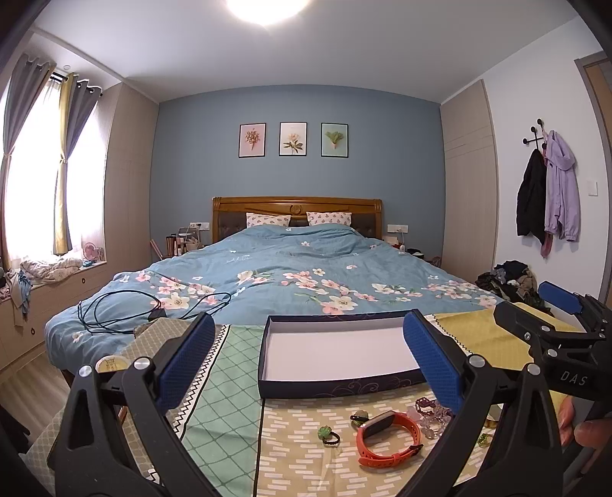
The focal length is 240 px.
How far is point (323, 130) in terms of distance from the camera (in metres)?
2.363

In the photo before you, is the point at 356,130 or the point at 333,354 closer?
the point at 333,354

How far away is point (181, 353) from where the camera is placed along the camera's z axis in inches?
2.91

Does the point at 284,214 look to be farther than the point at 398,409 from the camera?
Yes

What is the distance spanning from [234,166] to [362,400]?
257.2 cm

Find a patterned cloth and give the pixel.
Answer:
(306,459)

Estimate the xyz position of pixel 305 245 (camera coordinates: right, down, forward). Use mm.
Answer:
(-24, -7, 1860)

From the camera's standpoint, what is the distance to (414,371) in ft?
0.840

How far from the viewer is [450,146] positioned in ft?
7.371

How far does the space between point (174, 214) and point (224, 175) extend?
789 mm

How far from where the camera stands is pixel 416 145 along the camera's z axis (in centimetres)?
239.3

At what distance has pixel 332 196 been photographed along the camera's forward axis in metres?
2.473

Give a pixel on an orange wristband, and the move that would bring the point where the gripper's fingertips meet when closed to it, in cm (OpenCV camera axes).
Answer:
[388,438], offset (8.6, 17.1, 4.8)

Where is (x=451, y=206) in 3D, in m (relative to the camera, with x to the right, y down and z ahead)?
(1.667, -0.469, 2.359)

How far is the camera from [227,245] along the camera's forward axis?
1.723 metres

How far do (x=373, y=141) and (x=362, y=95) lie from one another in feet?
2.001

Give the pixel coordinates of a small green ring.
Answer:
(328,435)

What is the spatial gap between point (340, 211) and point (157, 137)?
247.9 cm

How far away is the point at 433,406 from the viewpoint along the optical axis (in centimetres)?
21.2

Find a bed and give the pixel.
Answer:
(298, 275)
